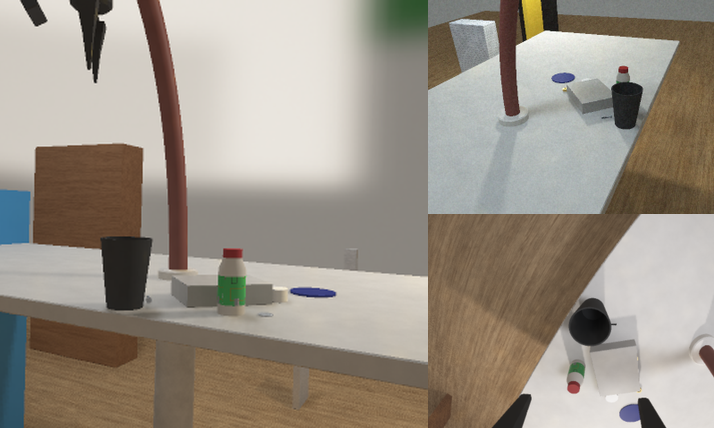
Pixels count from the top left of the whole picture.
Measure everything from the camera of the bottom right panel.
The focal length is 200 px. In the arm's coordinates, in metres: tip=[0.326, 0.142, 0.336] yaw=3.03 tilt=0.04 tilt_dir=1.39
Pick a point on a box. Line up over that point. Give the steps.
Box: pixel (616, 367)
Going straight down, the gripper lands at: (598, 283)
Offset right in the image ≈ 0.049 m
Offset up in the image ≈ -0.202 m
Image right, in the arm's axes = (cos(yaw), sin(yaw)) = (cos(3.03), sin(3.03)) = (-0.994, 0.111)
Image up, in the arm's axes = (-sin(yaw), cos(yaw)) = (-0.111, -0.994)
Move = offset right × image right + offset up × image up = 0.049 × (-0.994, 0.111) + (-0.202) × (-0.111, -0.994) = (-0.026, 0.206) m
Target = tip + move = (0.326, 0.142) + (-0.026, 0.206) = (0.300, 0.348) m
Distance to move = √((-0.026)² + 0.206²) = 0.208 m
Already lined up (within 0.02 m)? 0.208 ≥ 0.02, so no
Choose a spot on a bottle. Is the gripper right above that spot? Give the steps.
Bottle: pixel (576, 376)
Going straight down, the gripper lands at: (598, 283)
Offset right in the image ≈ -0.048 m
Offset up in the image ≈ -0.206 m
Image right, in the arm's axes = (cos(yaw), sin(yaw)) = (cos(3.03), sin(3.03)) = (-0.994, 0.111)
Image up, in the arm's axes = (-sin(yaw), cos(yaw)) = (-0.111, -0.994)
Move = offset right × image right + offset up × image up = -0.048 × (-0.994, 0.111) + (-0.206) × (-0.111, -0.994) = (0.071, 0.199) m
Target = tip + move = (0.326, 0.142) + (0.071, 0.199) = (0.397, 0.341) m
Distance to move = √(0.071² + 0.199²) = 0.211 m
Lined up (within 0.02 m)? 0.211 ≥ 0.02, so no
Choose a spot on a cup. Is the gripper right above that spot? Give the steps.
Cup: pixel (590, 323)
Going straight down, the gripper lands at: (598, 283)
Offset right in the image ≈ -0.016 m
Offset up in the image ≈ -0.088 m
Image right, in the arm's axes = (cos(yaw), sin(yaw)) = (cos(3.03), sin(3.03)) = (-0.994, 0.111)
Image up, in the arm's axes = (-sin(yaw), cos(yaw)) = (-0.111, -0.994)
Move = offset right × image right + offset up × image up = -0.016 × (-0.994, 0.111) + (-0.088) × (-0.111, -0.994) = (0.026, 0.086) m
Target = tip + move = (0.326, 0.142) + (0.026, 0.086) = (0.352, 0.228) m
Distance to move = √(0.026² + 0.086²) = 0.090 m
Lined up (within 0.02 m)? 0.090 ≥ 0.02, so no
